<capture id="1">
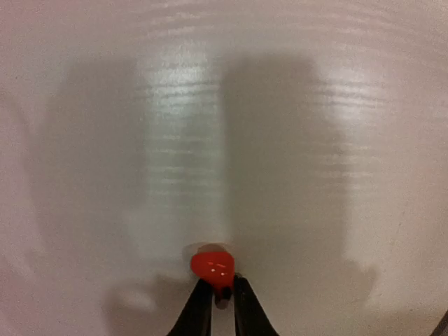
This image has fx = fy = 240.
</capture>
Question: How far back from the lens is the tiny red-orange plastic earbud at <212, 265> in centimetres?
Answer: 8.4 cm, roughly.

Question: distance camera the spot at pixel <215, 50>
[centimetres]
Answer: Somewhere near 7.1 cm.

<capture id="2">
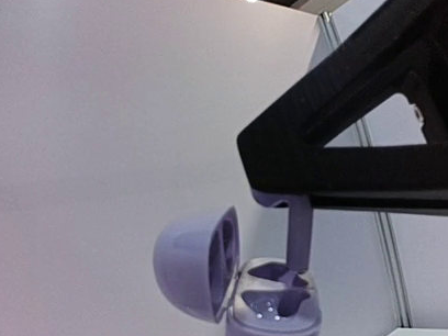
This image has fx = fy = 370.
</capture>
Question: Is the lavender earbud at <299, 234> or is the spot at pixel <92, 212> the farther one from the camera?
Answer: The spot at pixel <92, 212> is the more distant one.

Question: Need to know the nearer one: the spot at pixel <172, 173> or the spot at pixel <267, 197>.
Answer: That's the spot at pixel <267, 197>.

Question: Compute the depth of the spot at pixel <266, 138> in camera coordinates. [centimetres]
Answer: 8.6 cm.

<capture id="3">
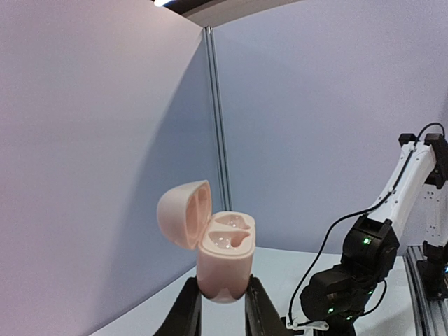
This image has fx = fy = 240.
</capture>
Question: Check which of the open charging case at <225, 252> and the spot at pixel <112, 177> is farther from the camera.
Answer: That would be the spot at pixel <112, 177>.

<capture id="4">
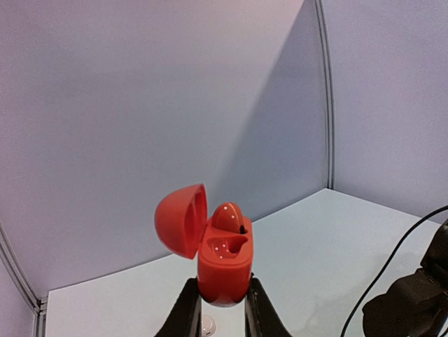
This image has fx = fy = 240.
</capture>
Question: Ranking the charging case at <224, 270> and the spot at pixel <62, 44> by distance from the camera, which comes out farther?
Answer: The farther one is the spot at pixel <62, 44>.

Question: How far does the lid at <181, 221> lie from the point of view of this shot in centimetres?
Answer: Estimated at 8.0 cm.

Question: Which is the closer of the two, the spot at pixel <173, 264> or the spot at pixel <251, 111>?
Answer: The spot at pixel <173, 264> is closer to the camera.

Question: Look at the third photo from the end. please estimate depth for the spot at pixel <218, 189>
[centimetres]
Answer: Approximately 73.2 cm.

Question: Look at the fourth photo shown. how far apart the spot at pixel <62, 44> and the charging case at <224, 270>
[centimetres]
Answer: Somewhere around 59.0 cm.

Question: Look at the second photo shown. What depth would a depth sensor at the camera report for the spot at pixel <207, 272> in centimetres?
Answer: Close to 7.4 cm.

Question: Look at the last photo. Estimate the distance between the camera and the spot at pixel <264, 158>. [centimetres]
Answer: Looks like 78.5 cm.

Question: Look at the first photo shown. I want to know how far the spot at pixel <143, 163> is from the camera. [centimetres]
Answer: It's about 8.1 cm away.

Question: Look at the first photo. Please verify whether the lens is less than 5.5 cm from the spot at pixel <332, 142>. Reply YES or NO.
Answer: NO

